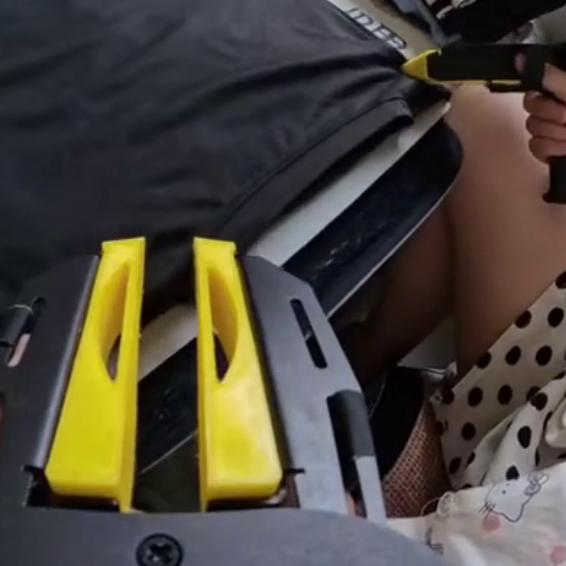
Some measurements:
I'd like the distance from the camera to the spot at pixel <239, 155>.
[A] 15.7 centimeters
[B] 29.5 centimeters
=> [B]
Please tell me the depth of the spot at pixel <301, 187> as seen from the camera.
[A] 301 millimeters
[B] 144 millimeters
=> [A]
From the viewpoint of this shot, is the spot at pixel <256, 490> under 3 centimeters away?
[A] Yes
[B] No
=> [B]
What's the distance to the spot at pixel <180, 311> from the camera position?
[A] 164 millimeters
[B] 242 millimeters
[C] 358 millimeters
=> [B]
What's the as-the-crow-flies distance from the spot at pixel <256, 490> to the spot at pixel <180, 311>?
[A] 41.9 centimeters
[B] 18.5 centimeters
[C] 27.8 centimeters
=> [B]
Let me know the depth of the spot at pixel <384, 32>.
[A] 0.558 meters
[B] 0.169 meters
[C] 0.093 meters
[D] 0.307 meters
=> [A]
